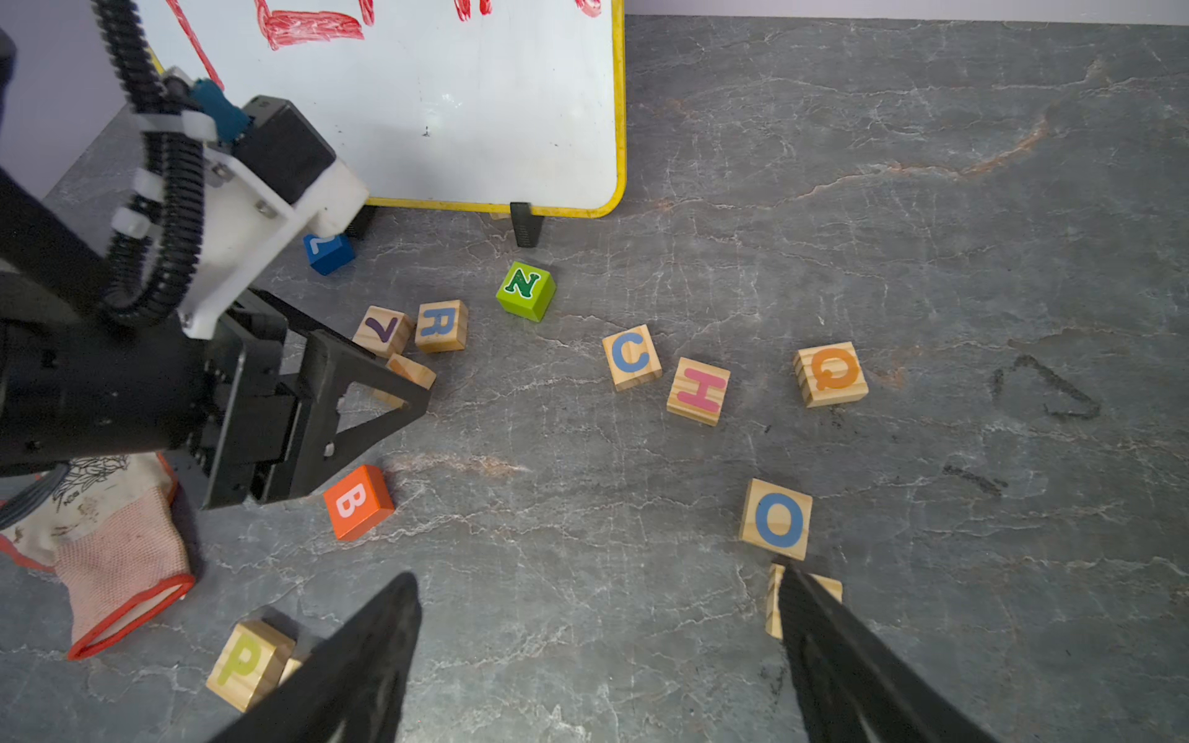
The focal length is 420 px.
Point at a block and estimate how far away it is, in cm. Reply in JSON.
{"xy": [827, 367], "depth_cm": 23.6}
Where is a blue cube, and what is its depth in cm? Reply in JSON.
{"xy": [328, 251], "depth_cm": 32.1}
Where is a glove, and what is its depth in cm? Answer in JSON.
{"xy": [101, 535], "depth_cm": 26.2}
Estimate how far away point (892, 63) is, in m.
0.332
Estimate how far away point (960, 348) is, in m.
0.244
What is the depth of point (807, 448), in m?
0.235
